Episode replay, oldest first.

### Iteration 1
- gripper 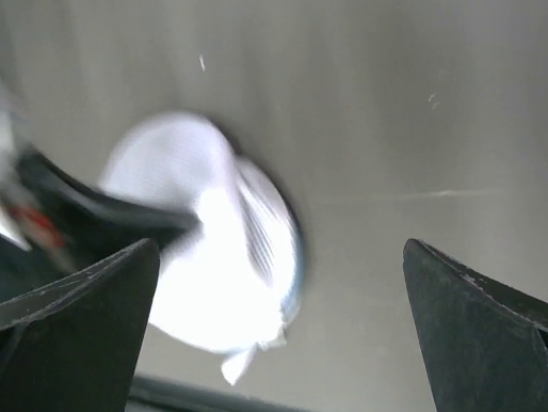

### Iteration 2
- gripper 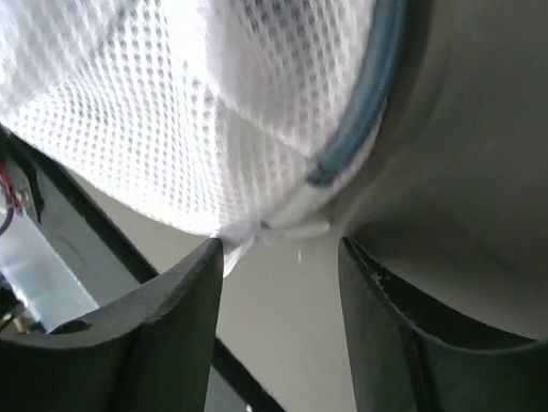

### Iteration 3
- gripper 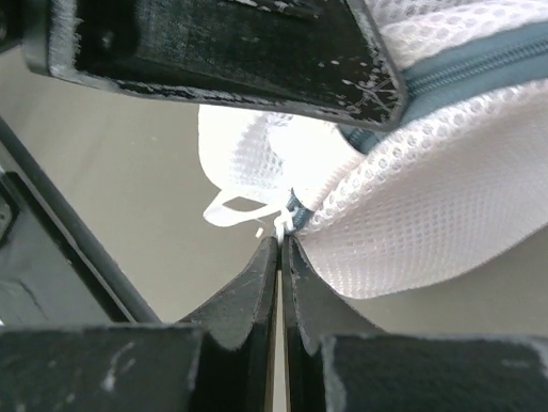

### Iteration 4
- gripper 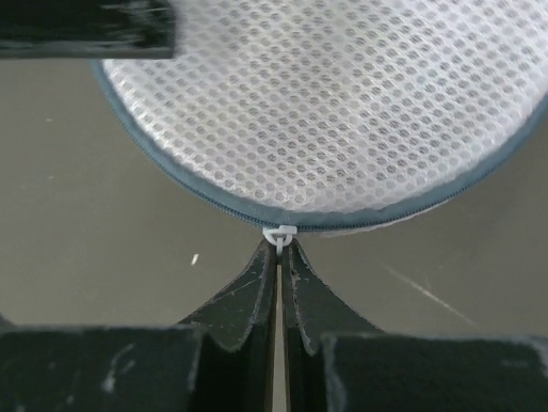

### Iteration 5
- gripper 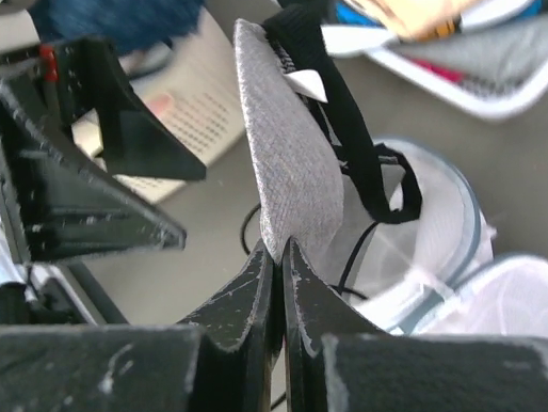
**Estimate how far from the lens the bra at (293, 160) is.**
14.6 cm

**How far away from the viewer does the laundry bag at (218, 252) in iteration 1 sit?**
30.9 cm

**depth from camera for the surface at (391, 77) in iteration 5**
48.7 cm

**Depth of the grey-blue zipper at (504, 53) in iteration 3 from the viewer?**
10.0 cm

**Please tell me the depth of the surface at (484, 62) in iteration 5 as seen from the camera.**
39.4 cm

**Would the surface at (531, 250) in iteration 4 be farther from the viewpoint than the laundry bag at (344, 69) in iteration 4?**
yes

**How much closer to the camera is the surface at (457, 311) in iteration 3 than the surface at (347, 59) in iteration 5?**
28.5 cm

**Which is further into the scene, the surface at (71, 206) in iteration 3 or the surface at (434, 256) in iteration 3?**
the surface at (71, 206) in iteration 3

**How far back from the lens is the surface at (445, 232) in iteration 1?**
26.1 cm

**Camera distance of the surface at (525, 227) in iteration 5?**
37.8 cm

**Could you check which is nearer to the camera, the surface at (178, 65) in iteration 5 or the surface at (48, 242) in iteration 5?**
the surface at (48, 242) in iteration 5

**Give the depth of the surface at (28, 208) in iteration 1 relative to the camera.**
19.4 cm

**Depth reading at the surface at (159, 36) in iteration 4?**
9.8 cm

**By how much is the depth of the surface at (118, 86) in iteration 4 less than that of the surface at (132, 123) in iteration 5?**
16.8 cm

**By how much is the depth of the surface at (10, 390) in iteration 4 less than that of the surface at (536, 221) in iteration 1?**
20.1 cm

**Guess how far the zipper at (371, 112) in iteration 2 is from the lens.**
10.6 cm

